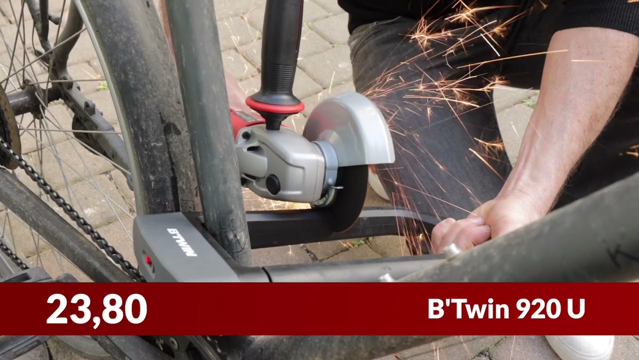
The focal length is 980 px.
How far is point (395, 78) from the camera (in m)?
1.391
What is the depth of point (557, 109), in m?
1.097
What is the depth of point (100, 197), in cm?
152.7
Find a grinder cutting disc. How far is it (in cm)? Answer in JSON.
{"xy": [349, 196], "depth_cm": 113.4}
